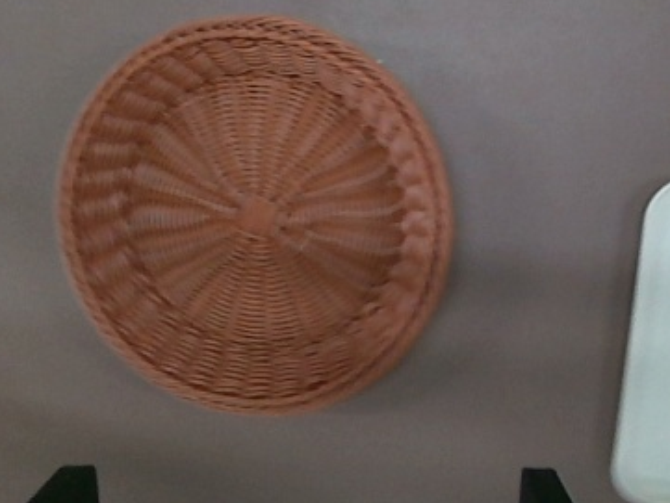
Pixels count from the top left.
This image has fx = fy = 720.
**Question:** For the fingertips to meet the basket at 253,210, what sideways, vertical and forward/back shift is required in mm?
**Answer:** 76 millimeters to the left, 14 millimeters up, 408 millimeters forward.

